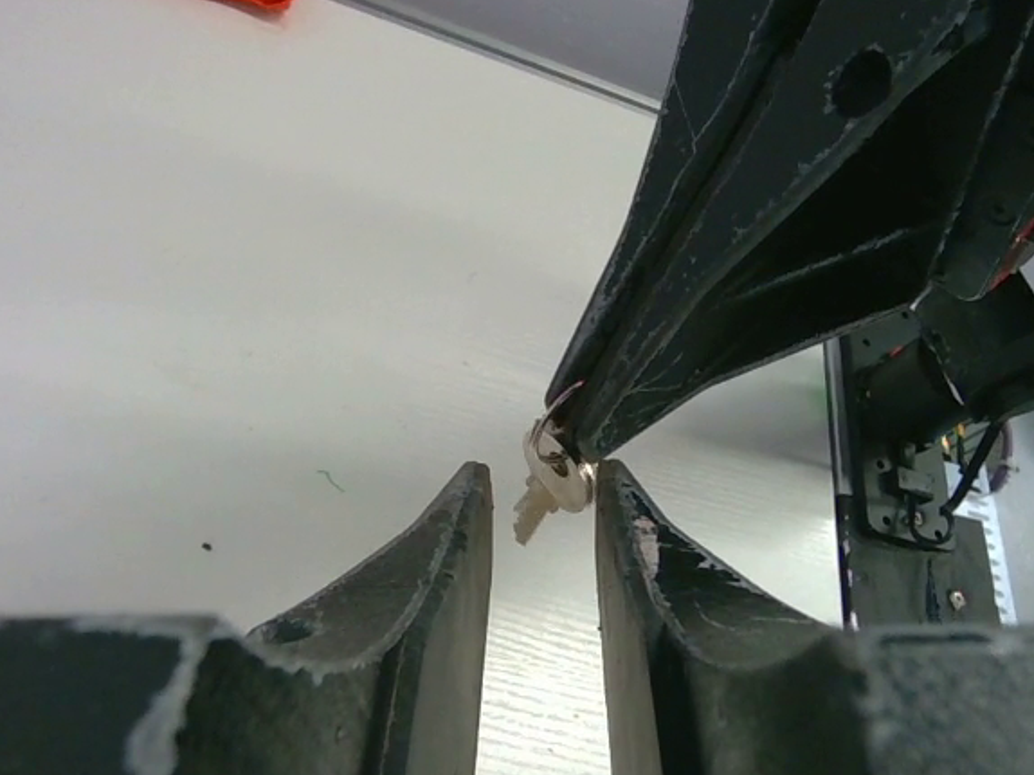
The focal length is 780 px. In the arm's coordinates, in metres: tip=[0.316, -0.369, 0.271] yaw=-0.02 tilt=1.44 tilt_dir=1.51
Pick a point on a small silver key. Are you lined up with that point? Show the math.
Small silver key: at (548, 487)
Going straight down, the gripper lands at: (537, 480)
Offset right in the image ≈ 0.004 m
Offset up in the image ≈ 0.001 m
Image right, in the arm's axes = (cos(yaw), sin(yaw)) = (cos(-0.02), sin(-0.02)) = (1.000, -0.020)
Image up, in the arm's axes = (-sin(yaw), cos(yaw)) = (0.020, 1.000)
Move = offset right × image right + offset up × image up = 0.004 × (1.000, -0.020) + 0.001 × (0.020, 1.000) = (0.004, 0.001) m
Goal = tip + move = (0.316, -0.369) + (0.004, 0.001) = (0.320, -0.368) m
Distance to move = √(0.004² + 0.001²) = 0.004 m
Lined up (within 0.02 m)? 0.004 < 0.02, so yes
